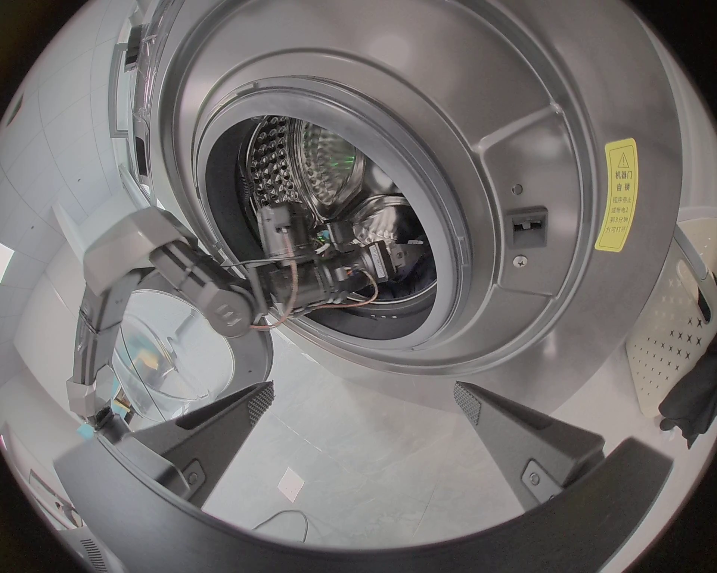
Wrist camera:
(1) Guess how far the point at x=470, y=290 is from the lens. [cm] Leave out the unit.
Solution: 12.5
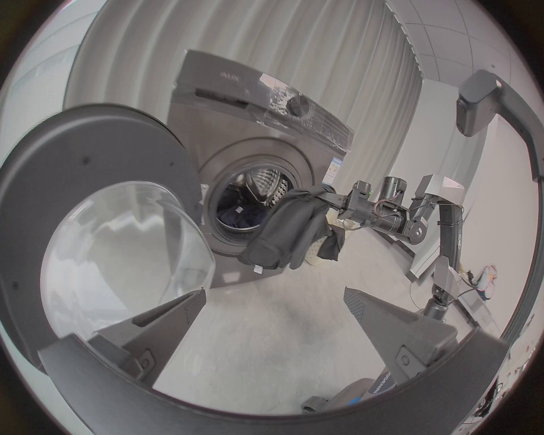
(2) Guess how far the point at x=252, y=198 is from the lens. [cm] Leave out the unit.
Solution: 80.8
